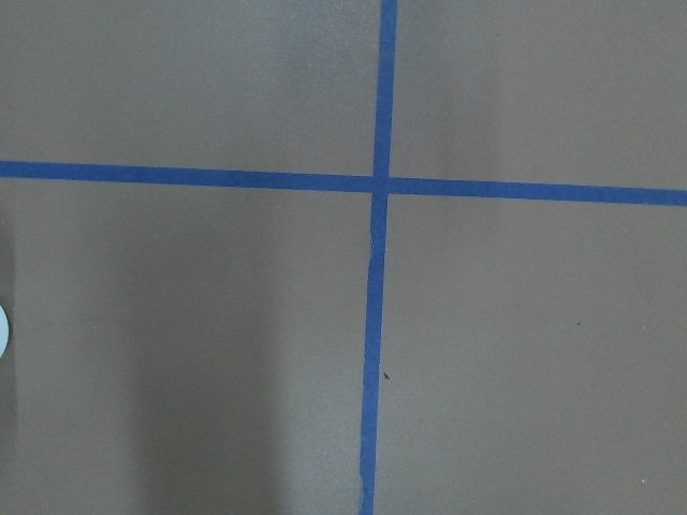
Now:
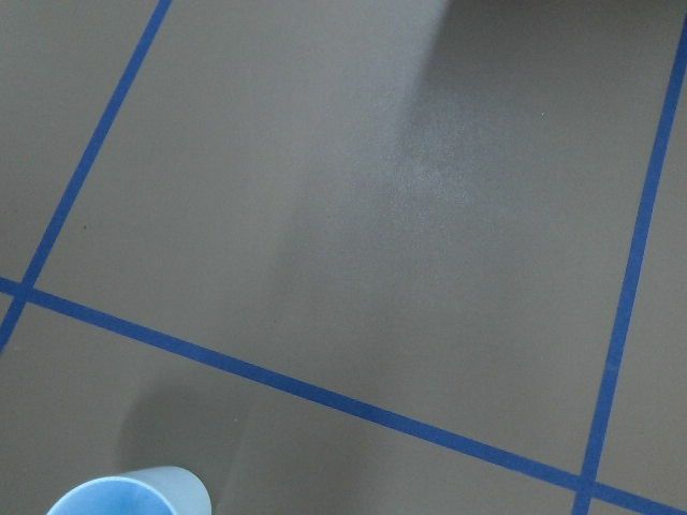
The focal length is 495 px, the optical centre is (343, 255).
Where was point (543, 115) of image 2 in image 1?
out of view
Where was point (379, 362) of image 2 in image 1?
[135, 118]
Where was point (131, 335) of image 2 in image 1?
out of view
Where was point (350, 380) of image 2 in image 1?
[110, 147]
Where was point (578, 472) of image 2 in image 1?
[370, 173]
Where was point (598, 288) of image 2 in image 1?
out of view
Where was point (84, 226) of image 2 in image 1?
out of view
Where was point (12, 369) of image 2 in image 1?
out of view
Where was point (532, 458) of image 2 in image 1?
[322, 172]
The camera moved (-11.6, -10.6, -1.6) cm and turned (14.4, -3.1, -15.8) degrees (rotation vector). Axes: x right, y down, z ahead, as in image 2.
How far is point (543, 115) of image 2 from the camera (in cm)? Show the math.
In image 1: out of view, so can't triangulate
Depth by eye ≈ 37.1 cm
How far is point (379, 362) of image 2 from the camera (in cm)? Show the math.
In image 1: (135, 118)
Lens distortion: small
Corrected for the turn = (135, 118) rotated by (-14.4, 3.1, 15.8) degrees = (200, 202)
Parallax in x = 200 - 379 = -179 px
Pixels from centre = 200 - 343 = -143 px
Depth = (focal length * move right - pixels from centre * move ahead) / parallax = (495 * (-11.6) - (-143) * (-1.6)) / (-179) = (-5742 - 228.8) / (-179) = -5970.8 / (-179) = 33.4 cm
